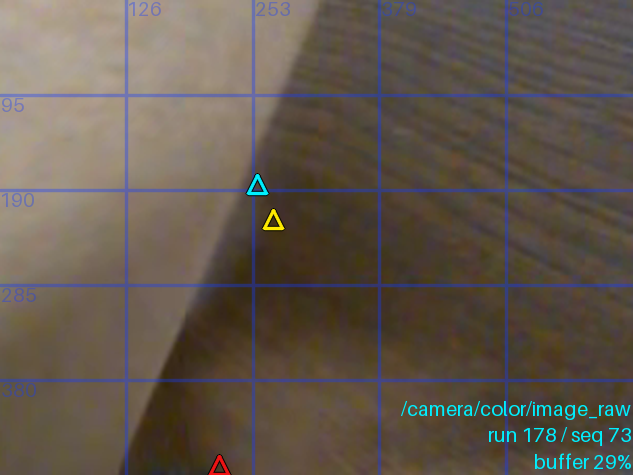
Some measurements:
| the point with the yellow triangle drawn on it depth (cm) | 20 |
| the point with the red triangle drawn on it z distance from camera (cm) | 19 |
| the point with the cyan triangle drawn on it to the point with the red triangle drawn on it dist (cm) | 8 |
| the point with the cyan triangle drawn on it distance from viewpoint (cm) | 21 |
